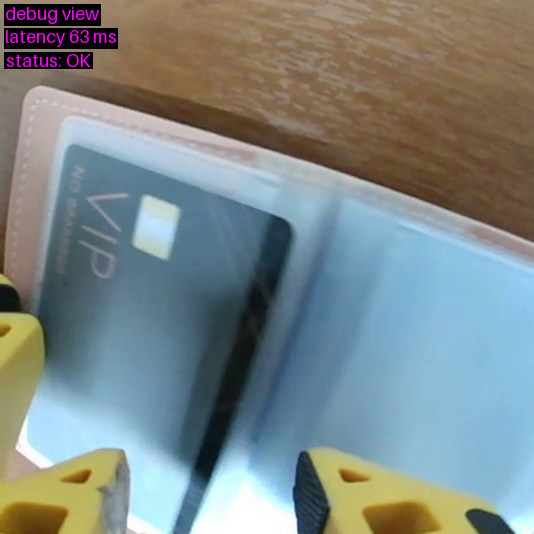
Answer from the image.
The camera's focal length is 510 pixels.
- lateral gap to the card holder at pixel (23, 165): Left 0.055 m.
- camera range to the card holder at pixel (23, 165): 0.123 m.
